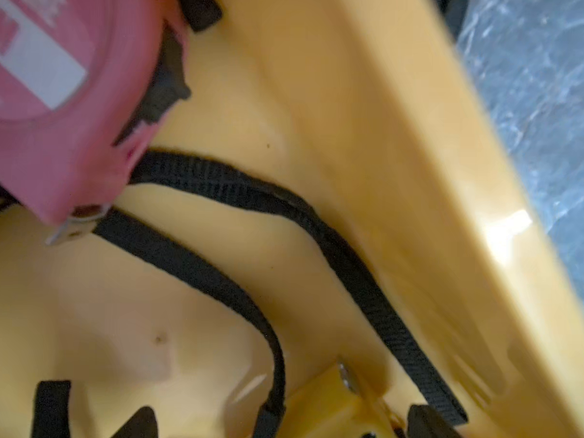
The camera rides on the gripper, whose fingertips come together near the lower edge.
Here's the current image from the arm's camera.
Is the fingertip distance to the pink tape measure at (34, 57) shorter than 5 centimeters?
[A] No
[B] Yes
A

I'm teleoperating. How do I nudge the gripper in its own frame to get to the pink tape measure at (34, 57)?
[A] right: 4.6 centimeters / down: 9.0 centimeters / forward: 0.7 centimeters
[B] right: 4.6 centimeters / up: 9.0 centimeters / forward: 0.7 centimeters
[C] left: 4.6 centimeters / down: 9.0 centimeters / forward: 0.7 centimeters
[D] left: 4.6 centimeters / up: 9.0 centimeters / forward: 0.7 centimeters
D

